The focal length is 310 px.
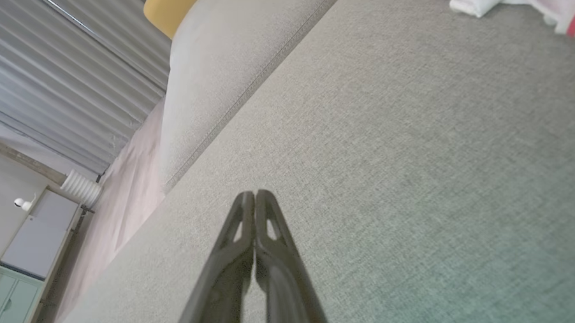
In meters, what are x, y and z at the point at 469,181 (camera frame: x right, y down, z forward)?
(0.080, 0.009, 0.147)

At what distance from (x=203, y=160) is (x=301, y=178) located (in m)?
0.212

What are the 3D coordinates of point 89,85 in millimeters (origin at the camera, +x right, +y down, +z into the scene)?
(-2195, -858, 3287)

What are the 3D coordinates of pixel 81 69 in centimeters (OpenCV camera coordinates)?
(-222.9, -101.0, 319.5)

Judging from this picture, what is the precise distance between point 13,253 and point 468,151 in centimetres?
274.4

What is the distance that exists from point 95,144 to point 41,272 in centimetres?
198.3

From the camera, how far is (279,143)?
0.266m

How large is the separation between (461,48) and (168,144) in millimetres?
597

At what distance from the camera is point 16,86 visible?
3.064 m

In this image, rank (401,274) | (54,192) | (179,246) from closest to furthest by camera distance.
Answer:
(401,274)
(179,246)
(54,192)

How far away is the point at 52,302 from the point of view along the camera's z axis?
84.44 inches

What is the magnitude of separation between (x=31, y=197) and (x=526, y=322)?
368.3cm

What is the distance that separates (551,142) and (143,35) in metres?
3.761

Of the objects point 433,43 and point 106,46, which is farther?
point 106,46

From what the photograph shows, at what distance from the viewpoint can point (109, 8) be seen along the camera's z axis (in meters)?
3.040

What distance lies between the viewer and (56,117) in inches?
131.12

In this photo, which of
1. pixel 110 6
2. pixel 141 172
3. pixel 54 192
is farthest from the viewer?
pixel 110 6

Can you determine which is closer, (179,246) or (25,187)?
(179,246)

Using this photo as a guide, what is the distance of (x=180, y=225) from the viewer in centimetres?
31.2

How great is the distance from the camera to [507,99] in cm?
15.7

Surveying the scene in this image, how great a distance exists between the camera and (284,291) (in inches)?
2.56

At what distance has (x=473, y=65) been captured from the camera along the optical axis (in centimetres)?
18.0

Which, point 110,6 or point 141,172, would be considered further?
point 110,6
